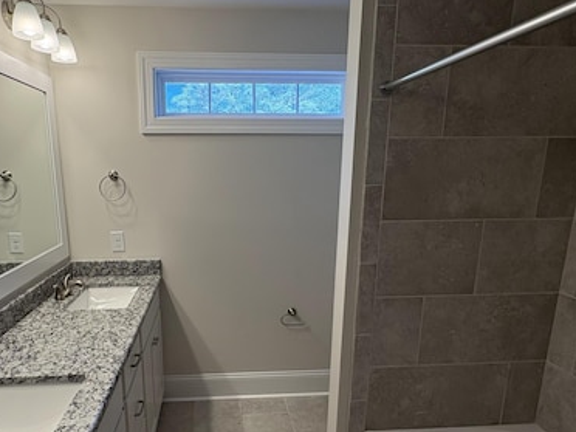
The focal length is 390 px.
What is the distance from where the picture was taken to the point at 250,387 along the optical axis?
2.60m

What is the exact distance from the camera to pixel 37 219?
6.13ft

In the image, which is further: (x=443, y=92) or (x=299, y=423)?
(x=299, y=423)

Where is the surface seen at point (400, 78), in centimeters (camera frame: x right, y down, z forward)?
(37, -47, 150)

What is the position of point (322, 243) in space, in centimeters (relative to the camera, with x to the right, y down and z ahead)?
(20, 20, 260)

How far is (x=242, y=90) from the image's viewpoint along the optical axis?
2462mm

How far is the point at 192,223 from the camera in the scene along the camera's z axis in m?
2.41

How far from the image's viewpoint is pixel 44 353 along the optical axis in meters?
1.31

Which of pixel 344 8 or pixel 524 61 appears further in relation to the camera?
pixel 344 8

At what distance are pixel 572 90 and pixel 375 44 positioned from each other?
2.46 feet

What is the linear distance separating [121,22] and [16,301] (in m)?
1.62

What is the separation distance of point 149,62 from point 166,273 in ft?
4.14

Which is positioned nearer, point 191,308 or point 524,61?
point 524,61

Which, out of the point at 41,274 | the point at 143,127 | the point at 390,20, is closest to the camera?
the point at 390,20

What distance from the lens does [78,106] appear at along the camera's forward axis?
2.20 metres

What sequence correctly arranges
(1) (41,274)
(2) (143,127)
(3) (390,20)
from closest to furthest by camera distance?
(3) (390,20)
(1) (41,274)
(2) (143,127)

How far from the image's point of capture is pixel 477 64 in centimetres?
156

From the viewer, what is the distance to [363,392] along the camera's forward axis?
1628 mm

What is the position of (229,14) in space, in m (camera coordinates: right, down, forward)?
(-0.36, -1.14, 2.34)

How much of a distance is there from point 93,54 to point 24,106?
0.56 meters

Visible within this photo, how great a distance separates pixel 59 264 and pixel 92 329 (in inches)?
30.6

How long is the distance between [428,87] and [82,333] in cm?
165

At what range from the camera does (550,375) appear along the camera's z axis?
5.69ft
